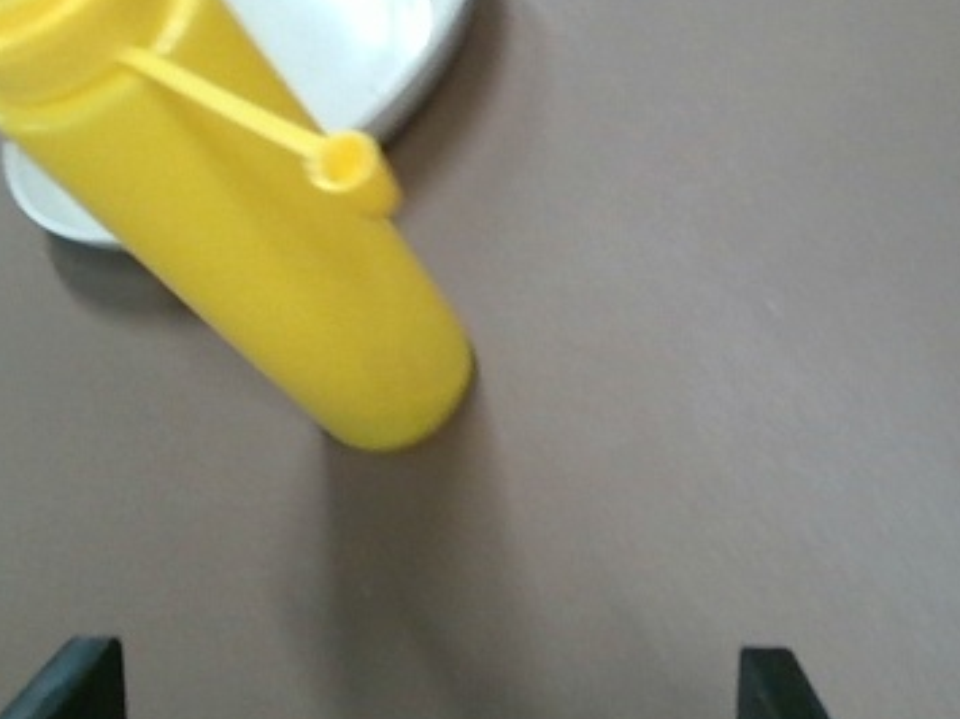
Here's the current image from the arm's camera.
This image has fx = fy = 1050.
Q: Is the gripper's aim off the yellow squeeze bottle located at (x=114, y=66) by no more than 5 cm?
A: No
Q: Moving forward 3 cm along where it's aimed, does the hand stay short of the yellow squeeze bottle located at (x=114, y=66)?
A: No
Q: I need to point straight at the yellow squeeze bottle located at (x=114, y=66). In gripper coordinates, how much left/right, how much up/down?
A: Left 5.4 cm, then up 9.5 cm
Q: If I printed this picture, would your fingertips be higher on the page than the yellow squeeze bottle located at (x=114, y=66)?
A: No
